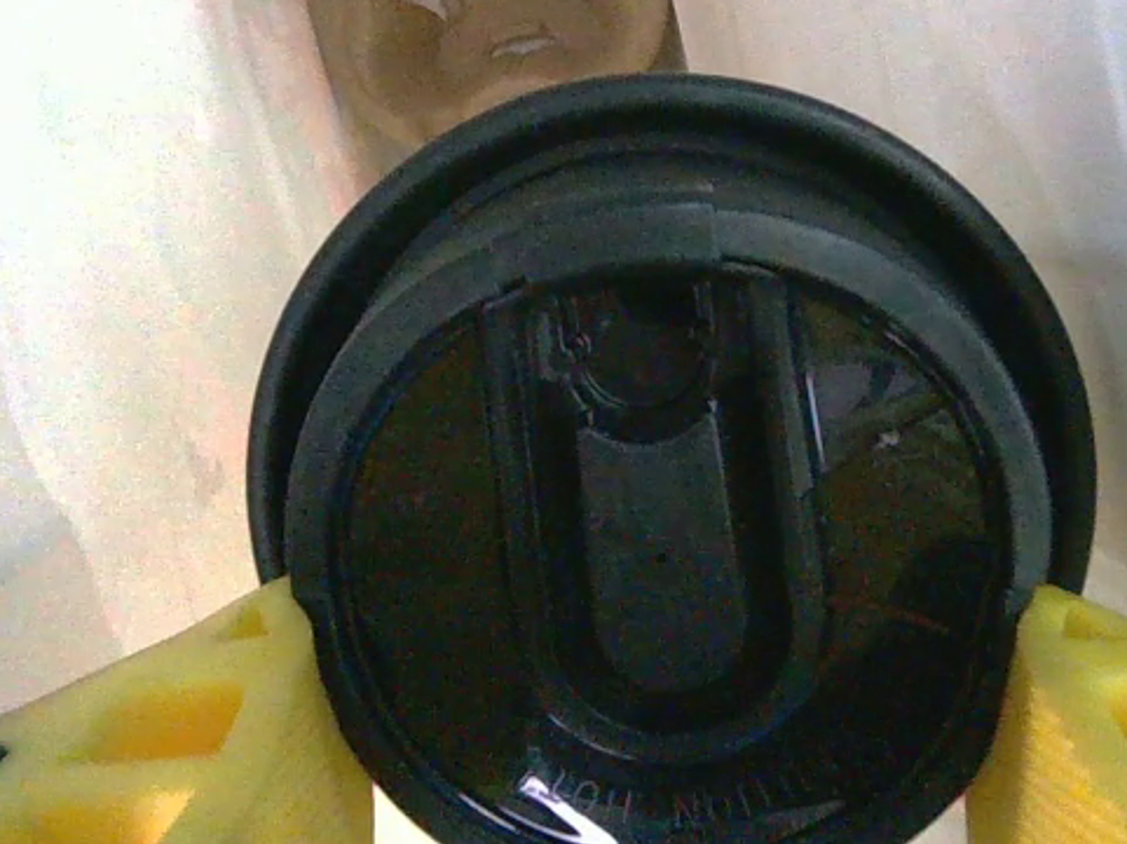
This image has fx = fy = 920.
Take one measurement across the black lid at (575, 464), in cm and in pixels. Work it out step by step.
Physical span ≈ 8.2 cm
Endpoints: (254, 464), (1090, 464)
Span in the image = 1090 - 254 = 836 px
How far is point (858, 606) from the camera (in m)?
0.081
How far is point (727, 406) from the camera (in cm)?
7.8
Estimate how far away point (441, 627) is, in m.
0.081
